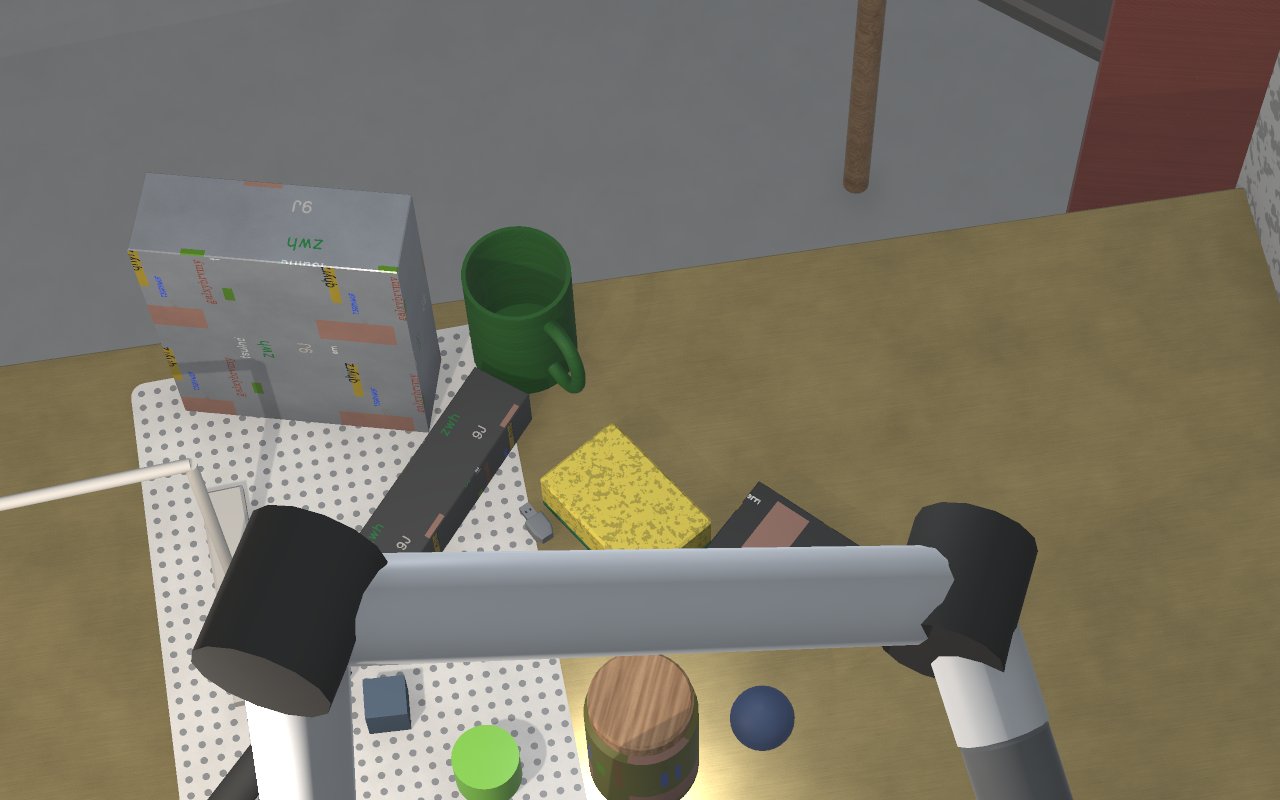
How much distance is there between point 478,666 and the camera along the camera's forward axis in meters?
1.80

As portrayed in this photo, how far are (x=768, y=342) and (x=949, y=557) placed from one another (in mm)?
667

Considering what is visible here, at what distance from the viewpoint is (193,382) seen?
6.098 ft

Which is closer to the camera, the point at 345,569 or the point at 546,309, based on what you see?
the point at 345,569

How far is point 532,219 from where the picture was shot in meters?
2.88

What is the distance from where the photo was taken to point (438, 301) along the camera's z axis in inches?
111.48

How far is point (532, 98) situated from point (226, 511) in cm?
119.1

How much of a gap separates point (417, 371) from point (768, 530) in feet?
0.86

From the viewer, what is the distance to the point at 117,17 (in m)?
3.02

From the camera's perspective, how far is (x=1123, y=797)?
5.736ft

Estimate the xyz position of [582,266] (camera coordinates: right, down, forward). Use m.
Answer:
(-0.061, -0.143, 2.848)

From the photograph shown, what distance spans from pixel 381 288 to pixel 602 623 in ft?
1.97

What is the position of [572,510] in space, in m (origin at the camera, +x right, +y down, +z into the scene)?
(-0.046, 0.075, 1.815)

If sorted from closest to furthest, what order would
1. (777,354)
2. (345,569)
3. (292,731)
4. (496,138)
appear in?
(345,569), (292,731), (777,354), (496,138)

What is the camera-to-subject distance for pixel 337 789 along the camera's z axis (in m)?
1.26

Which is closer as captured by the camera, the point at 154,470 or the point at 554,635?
the point at 554,635

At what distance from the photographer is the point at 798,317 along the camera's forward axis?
1926mm
